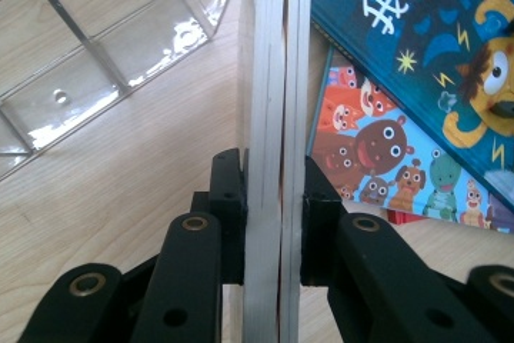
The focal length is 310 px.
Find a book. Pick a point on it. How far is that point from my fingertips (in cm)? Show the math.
Where the fingertips would meet: at (257, 176), depth ≈ 11.2 cm
Book: at (404, 177), depth ≈ 25.1 cm
Ahead = object depth − fingertip depth = 25.1 − 11.2 = 13.9 cm
Right of the fingertips ≈ 13.3 cm
Down from the fingertips ≈ 0.3 cm
Straight-line distance = √(ahead² + right² + down²) = √(13.9² + 13.3² + 0.3²) = 19.2 cm
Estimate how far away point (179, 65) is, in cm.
23.6
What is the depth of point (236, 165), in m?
0.10
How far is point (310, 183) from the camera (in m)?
0.09
